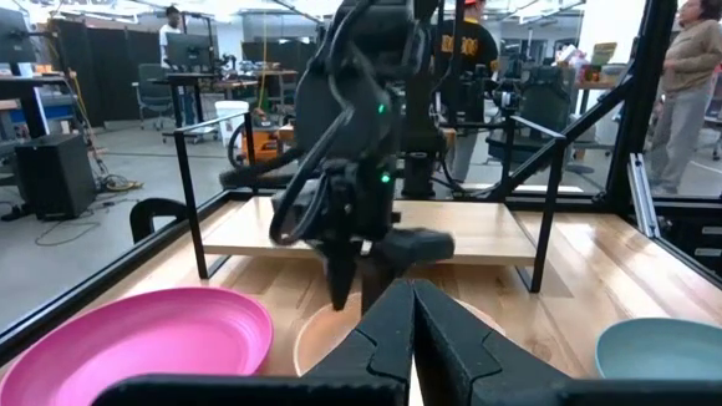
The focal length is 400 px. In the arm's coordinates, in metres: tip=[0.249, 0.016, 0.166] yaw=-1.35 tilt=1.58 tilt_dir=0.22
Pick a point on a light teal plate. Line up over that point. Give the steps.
Light teal plate: pixel (651, 349)
Spot straight below the gripper: below the picture
Offset right in the picture ≈ 0.245 m
Offset up in the picture ≈ 0.222 m
Picture right, in the arm's axes = (cos(yaw), sin(yaw)) = (cos(-1.35), sin(-1.35)) = (0.219, -0.976)
Picture up, in the arm's axes = (-sin(yaw), cos(yaw)) = (0.976, 0.219)
Move = offset right × picture right + offset up × picture up = 0.245 × (0.219, -0.976) + 0.222 × (0.976, 0.219) = (0.270, -0.191) m
New position = tip + move = (0.249, 0.016) + (0.270, -0.191) = (0.519, -0.175) m
Distance to move = √(0.270² + (-0.191)²) = 0.331 m
Lined up before the move (within 0.02 m)? 0.331 ≥ 0.02, so no
